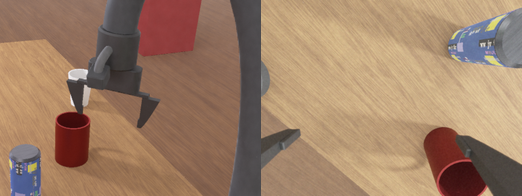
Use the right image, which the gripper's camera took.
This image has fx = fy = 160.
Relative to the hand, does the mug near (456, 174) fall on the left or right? right
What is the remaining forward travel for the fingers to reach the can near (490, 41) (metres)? 0.070 m
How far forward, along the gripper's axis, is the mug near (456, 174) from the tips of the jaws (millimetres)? 142 mm
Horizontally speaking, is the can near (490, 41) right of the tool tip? yes
